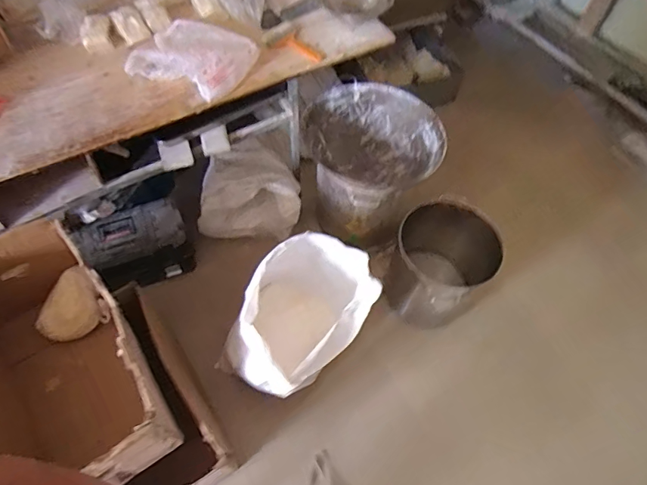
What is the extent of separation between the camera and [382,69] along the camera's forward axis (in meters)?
2.295

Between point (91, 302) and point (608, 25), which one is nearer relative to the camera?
point (91, 302)

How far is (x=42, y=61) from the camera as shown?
1263 mm

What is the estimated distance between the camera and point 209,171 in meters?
1.661

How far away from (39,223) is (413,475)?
54.41 inches

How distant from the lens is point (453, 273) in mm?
1490

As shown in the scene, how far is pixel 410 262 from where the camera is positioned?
156.1 centimetres

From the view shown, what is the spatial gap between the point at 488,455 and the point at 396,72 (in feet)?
6.039

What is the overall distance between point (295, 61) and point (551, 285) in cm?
128.1

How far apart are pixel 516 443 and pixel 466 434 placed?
0.158 meters

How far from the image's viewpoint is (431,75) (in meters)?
2.275

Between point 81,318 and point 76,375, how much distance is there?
0.151m

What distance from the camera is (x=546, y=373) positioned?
154.2cm

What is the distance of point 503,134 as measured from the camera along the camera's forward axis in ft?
6.996

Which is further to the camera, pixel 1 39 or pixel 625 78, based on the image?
pixel 625 78

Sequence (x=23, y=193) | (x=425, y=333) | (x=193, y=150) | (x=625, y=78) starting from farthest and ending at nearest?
1. (x=625, y=78)
2. (x=425, y=333)
3. (x=193, y=150)
4. (x=23, y=193)

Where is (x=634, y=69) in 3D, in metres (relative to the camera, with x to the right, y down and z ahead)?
(1.558, -0.869, 2.176)

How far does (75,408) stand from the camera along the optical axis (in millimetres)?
1147

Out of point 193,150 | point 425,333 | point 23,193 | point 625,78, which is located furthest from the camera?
point 625,78

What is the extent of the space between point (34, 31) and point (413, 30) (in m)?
1.596

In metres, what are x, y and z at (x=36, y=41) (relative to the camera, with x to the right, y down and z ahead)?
(-0.842, -0.589, 1.276)

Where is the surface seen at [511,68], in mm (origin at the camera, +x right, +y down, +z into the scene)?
(933, -865, 2158)
